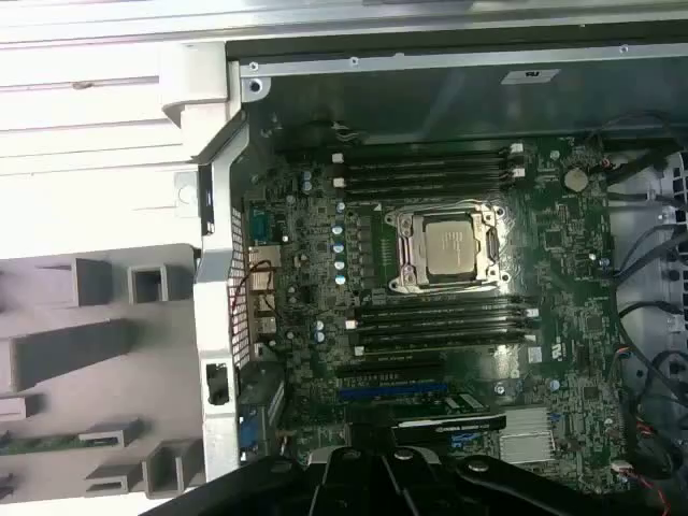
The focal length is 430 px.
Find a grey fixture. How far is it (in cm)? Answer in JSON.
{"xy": [76, 355], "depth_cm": 28.8}
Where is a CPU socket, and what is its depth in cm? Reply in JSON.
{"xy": [446, 251], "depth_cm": 35.1}
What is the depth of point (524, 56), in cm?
22.6
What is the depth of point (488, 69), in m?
0.231
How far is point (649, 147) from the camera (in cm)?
37.7
